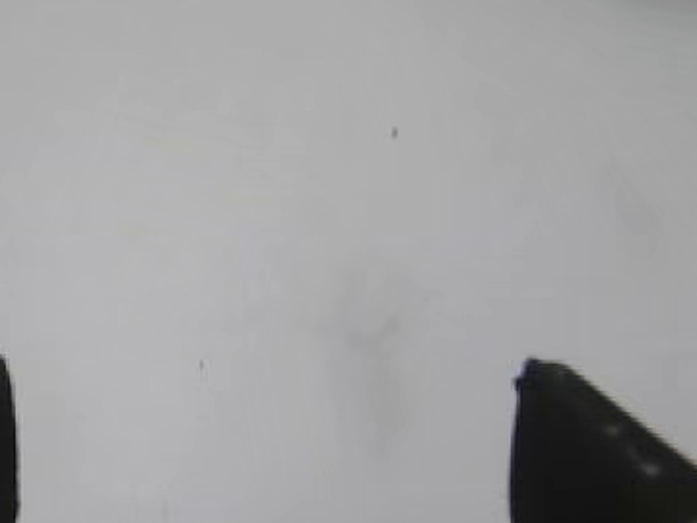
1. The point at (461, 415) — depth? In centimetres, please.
The point at (461, 415) sits about 33.3 cm away.
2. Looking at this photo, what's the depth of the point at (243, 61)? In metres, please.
Roughly 0.365 m from the viewpoint.
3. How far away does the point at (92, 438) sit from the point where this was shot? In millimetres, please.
It's roughly 313 mm from the lens.
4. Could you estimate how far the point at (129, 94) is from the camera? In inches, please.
The camera is 13.9 in from the point at (129, 94).
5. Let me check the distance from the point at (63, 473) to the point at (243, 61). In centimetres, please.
approx 16.5 cm
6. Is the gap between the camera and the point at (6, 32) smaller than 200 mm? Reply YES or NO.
NO.
